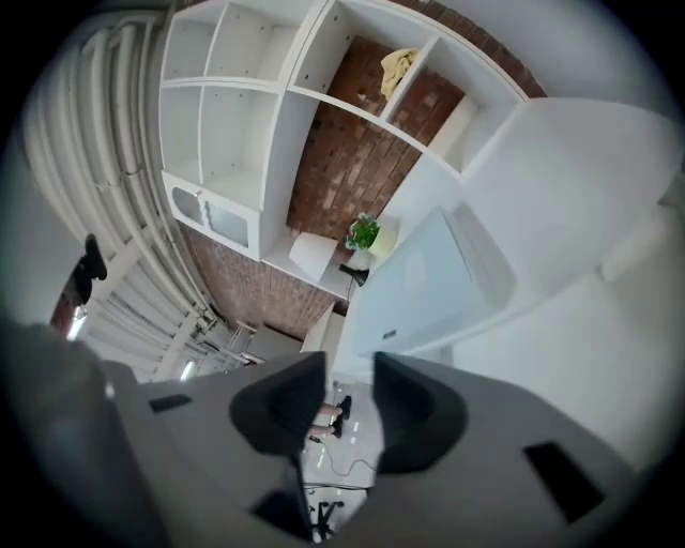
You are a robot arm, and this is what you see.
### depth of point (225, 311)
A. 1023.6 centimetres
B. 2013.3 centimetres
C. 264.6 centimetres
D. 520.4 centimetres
C

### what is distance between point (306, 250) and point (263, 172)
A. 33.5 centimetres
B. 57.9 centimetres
A

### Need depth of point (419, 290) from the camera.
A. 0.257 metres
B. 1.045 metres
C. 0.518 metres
A

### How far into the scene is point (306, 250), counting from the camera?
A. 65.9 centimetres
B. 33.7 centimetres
A

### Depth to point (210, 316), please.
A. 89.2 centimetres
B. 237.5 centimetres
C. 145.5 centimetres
B

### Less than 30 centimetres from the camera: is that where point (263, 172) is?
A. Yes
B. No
B

